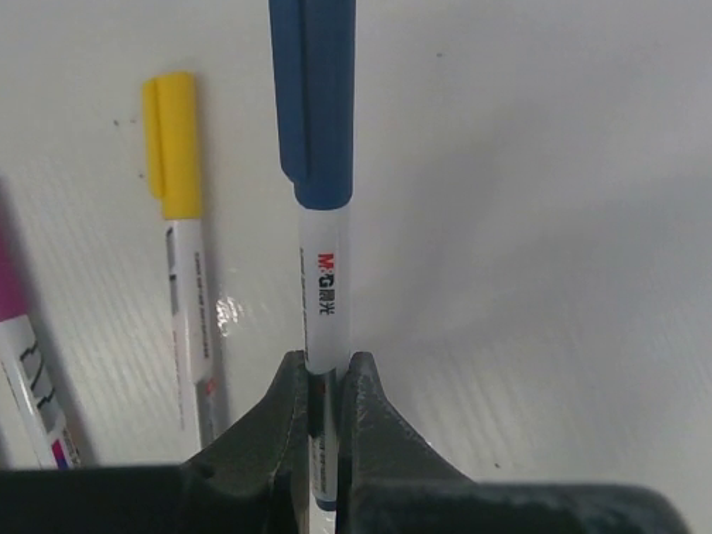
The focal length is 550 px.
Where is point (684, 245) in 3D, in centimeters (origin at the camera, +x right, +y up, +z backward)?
(10.4, 0.7, -17.1)

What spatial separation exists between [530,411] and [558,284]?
0.041m

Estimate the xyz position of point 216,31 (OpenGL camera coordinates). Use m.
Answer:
(-0.040, 0.068, -0.159)

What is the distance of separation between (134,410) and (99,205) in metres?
0.062

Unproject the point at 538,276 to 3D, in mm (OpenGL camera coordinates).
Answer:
(57, -3, -170)

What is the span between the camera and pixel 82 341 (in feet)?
0.537

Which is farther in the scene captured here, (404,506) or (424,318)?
(424,318)

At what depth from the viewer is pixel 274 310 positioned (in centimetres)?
16.6

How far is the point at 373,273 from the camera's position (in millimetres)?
167

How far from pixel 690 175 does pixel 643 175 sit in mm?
15

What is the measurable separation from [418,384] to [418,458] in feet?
0.288

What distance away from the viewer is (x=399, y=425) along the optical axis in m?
0.098

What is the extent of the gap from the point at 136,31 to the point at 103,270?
6.9 centimetres

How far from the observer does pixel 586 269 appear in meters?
0.170

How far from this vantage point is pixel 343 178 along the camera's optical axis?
0.095 m

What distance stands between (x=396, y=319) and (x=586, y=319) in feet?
0.199

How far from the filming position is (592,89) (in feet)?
0.543

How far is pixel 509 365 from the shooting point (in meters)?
0.171

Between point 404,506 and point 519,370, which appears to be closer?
point 404,506

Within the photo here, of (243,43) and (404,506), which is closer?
(404,506)

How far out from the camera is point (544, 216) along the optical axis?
0.551ft
